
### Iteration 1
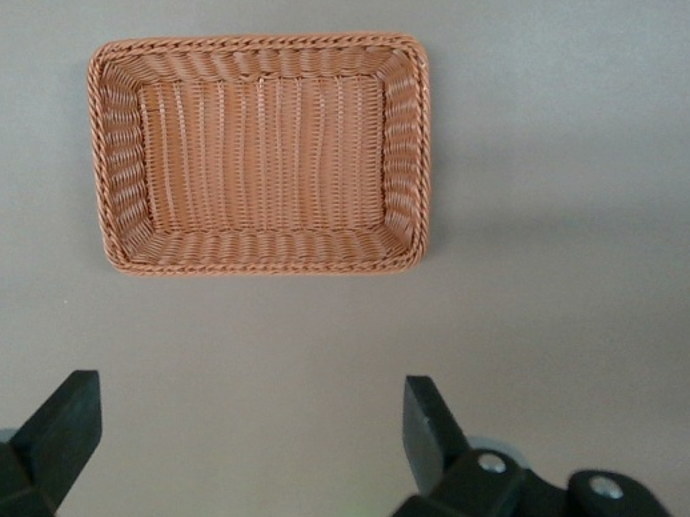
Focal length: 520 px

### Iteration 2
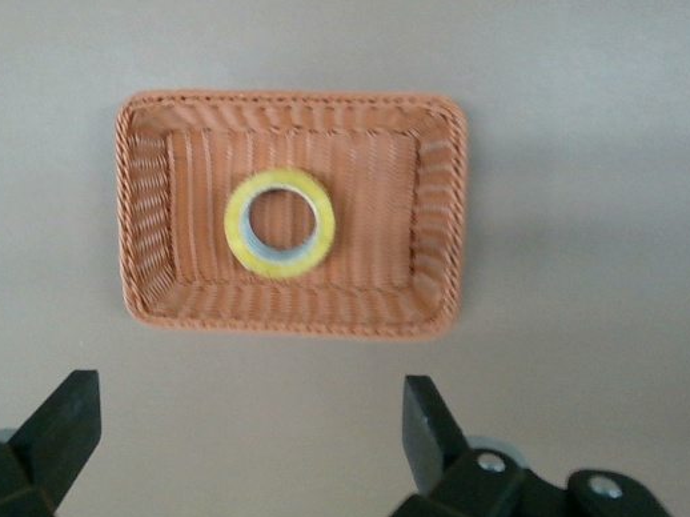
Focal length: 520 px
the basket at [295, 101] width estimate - 0.24 m
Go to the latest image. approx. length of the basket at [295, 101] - 0.35 m
